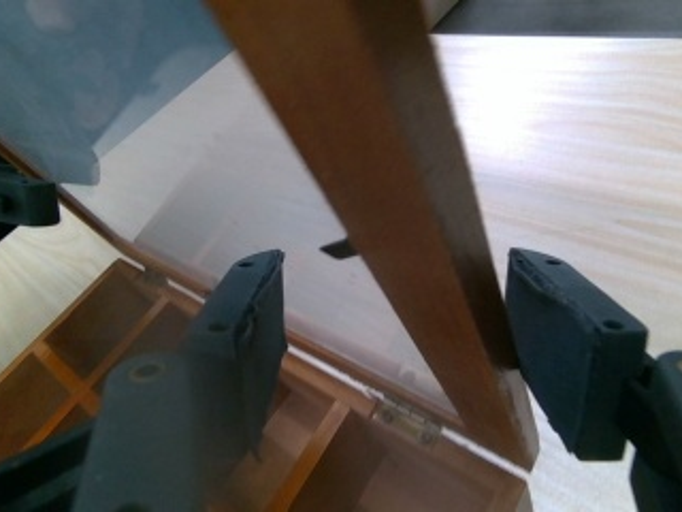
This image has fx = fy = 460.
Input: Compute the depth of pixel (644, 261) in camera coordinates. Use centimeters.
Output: 22.2 cm
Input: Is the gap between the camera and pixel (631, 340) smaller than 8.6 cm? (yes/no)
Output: Yes
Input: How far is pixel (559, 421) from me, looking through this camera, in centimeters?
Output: 7.9 cm
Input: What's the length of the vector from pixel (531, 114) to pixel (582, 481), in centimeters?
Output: 24.0 cm
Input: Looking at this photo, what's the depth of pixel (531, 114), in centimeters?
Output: 32.1 cm
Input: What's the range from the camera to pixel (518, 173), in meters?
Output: 0.289 m
